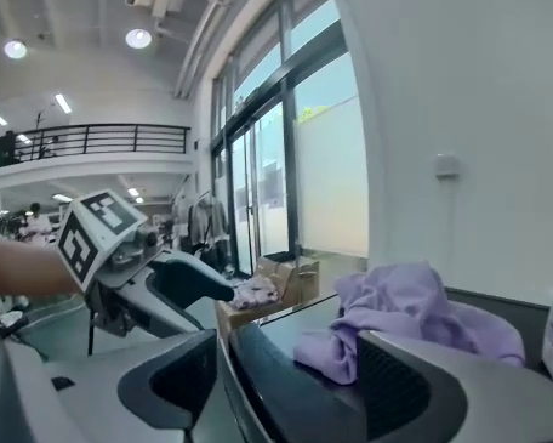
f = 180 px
Can you measure the spot at pixel x=406, y=234 to the spot at pixel x=167, y=90?
1) 6.09 m
2) 1.58 m
3) 3.10 m
1
Depth estimate for the spot at pixel x=258, y=250, please.
1) 2.58 m
2) 1.38 m
3) 4.84 m
1
What's the camera's distance to the spot at pixel x=205, y=232?
1) 3.16 m
2) 1.46 m
3) 6.80 m
4) 0.68 m
1
In this picture, how far from the camera is the spot at pixel x=378, y=221?
1) 0.84 m
2) 1.43 m
1
How far off is the spot at pixel x=378, y=221 from the spot at pixel x=169, y=316?
1) 1.92 m
2) 0.94 m
2
